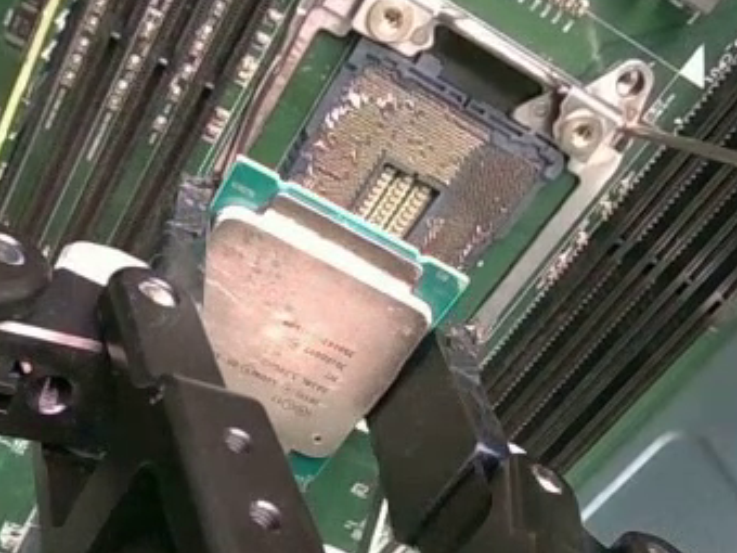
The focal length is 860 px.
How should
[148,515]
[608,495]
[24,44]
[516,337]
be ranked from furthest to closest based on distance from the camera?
[608,495] > [516,337] > [24,44] > [148,515]

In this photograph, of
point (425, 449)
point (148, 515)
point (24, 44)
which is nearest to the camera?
point (148, 515)

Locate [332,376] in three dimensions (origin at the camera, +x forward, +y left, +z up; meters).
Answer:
(0.153, 0.006, -0.018)

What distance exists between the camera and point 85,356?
103 millimetres

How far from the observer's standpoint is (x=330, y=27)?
6.73 inches

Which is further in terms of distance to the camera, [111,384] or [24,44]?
[24,44]

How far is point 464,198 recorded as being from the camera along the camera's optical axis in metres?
0.190

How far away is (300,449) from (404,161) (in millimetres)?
64

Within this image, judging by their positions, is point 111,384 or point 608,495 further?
point 608,495

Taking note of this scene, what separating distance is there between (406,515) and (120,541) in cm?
5.7

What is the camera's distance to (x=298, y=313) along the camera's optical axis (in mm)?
146

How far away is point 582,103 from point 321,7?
55 millimetres

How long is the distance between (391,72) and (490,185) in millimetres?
33

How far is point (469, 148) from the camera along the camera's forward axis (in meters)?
0.185

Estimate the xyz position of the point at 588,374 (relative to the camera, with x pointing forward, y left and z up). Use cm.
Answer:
(21.6, -5.3, -2.4)

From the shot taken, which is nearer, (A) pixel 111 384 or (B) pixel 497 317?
(A) pixel 111 384

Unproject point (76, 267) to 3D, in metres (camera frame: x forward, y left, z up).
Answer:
(0.119, 0.041, 0.001)

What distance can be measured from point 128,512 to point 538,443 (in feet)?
0.509

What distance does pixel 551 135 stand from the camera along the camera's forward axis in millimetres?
187

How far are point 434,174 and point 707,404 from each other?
90 millimetres

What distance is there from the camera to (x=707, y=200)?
0.196m

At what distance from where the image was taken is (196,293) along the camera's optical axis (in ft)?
0.397

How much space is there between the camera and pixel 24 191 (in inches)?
6.95
